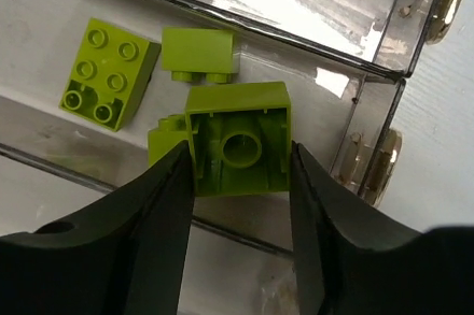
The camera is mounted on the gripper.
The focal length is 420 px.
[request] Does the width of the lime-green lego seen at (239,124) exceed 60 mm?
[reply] No.
